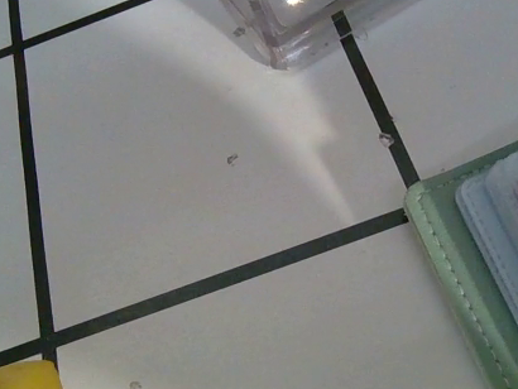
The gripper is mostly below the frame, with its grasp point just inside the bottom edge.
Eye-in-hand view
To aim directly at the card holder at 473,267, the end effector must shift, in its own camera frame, up.
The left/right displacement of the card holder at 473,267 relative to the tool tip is 0.04 m to the right.
